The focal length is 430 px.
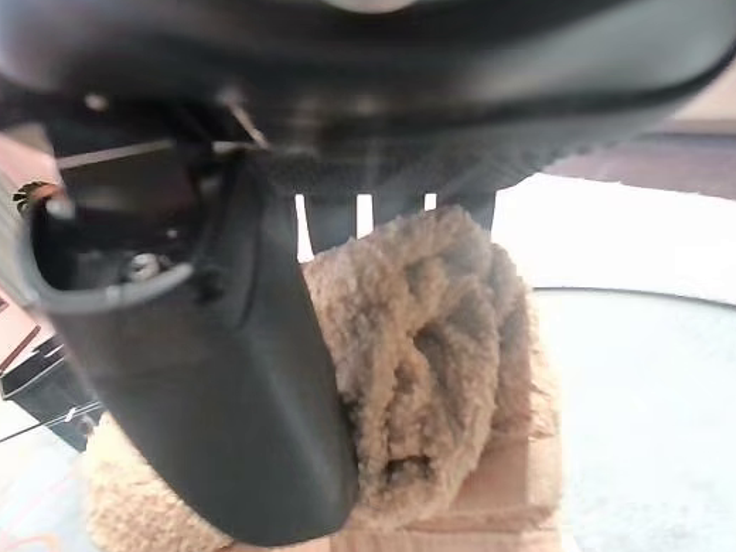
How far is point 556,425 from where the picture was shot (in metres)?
0.085

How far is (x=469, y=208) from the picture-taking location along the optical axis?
0.084 m

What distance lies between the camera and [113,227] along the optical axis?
54 mm

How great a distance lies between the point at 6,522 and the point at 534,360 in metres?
0.323

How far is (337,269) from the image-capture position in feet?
0.265

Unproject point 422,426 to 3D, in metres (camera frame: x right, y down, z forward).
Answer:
(0.010, 0.028, 0.076)

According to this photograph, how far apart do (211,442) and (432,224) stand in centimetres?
5.2

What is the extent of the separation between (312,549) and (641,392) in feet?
0.509

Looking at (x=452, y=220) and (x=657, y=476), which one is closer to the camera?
(x=452, y=220)

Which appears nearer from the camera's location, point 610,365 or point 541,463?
point 541,463

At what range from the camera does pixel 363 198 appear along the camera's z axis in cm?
9.0

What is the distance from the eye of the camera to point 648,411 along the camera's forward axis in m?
0.164

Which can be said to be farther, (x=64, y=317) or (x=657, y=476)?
(x=657, y=476)

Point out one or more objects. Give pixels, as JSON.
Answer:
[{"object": "cloth", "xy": [436, 355]}]

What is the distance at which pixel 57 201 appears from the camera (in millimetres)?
54

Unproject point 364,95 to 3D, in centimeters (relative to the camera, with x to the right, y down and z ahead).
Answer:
(0.0, -2.1, 5.2)

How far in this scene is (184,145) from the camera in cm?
5.2

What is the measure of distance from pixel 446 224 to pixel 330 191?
0.022 metres
